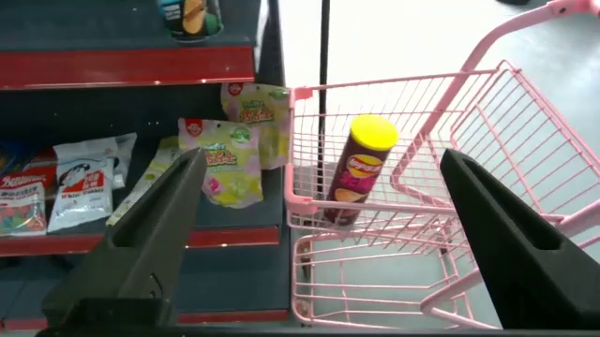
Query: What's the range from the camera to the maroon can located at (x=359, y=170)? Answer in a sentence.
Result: The camera is 452 millimetres from the maroon can located at (x=359, y=170).
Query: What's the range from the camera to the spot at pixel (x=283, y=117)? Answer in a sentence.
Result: The camera is 701 millimetres from the spot at pixel (x=283, y=117).
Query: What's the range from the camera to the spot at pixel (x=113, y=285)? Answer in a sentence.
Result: The camera is 67 millimetres from the spot at pixel (x=113, y=285).
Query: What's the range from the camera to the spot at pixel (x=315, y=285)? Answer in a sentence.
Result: The camera is 963 millimetres from the spot at pixel (x=315, y=285).
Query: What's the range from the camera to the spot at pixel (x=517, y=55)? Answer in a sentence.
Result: The camera is 2188 millimetres from the spot at pixel (x=517, y=55).
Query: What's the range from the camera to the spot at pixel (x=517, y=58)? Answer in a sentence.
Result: The camera is 2152 millimetres from the spot at pixel (x=517, y=58).
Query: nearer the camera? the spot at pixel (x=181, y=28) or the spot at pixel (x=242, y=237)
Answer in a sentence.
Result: The spot at pixel (x=181, y=28) sits closer.
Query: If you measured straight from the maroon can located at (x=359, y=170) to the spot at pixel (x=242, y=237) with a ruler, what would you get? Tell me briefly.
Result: Close to 347 millimetres.
